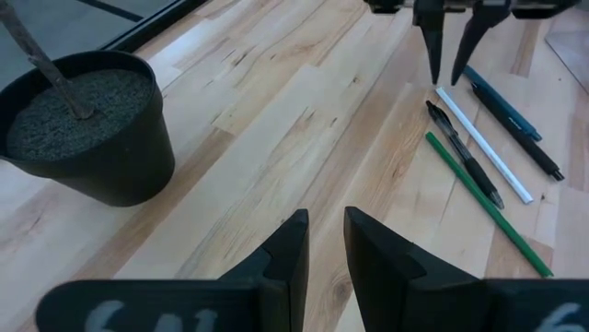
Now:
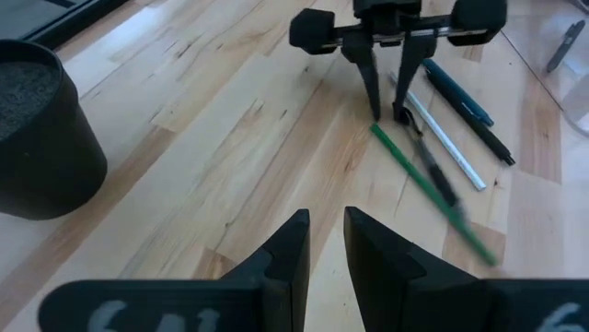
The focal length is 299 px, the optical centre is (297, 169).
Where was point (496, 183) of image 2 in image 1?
[543, 197]
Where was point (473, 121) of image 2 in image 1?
[520, 135]
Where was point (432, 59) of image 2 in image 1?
[478, 73]
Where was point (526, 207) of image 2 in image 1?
[576, 223]
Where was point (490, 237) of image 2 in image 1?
[537, 249]
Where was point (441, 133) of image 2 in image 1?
[486, 146]
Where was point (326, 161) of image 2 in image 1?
[374, 168]
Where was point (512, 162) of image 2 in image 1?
[560, 178]
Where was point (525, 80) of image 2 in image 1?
[575, 96]
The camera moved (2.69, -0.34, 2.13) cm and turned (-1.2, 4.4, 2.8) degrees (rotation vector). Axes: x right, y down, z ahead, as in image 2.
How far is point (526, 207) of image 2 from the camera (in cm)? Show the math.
Match in image 1: (576, 223)
Lens distortion: small
With the camera's turn undone = (576, 223) rotated by (1.2, -4.4, -2.8) degrees = (537, 201)
Disparity in x = 537 − 526 = 11 px
Pixels from centre = 537 − 297 = 240 px
Depth = (focal length × move right − pixels from centre × move ahead) / disparity = (299 × 2.69 − 240 × 2.13) / 11 = (804.31 − 511.2) / 11 = 293.11 / 11 = 26.6 cm
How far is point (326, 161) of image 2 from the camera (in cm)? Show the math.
Match in image 1: (374, 168)
Lens distortion: small
With the camera's turn undone = (374, 168) rotated by (1.2, -4.4, -2.8) degrees = (350, 159)
Disparity in x = 350 − 326 = 24 px
Pixels from centre = 350 − 297 = 53 px
Depth = (focal length × move right − pixels from centre × move ahead) / disparity = (299 × 2.69 − 53 × 2.13) / 24 = (804.31 − 112.89) / 24 = 691.42 / 24 = 28.8 cm
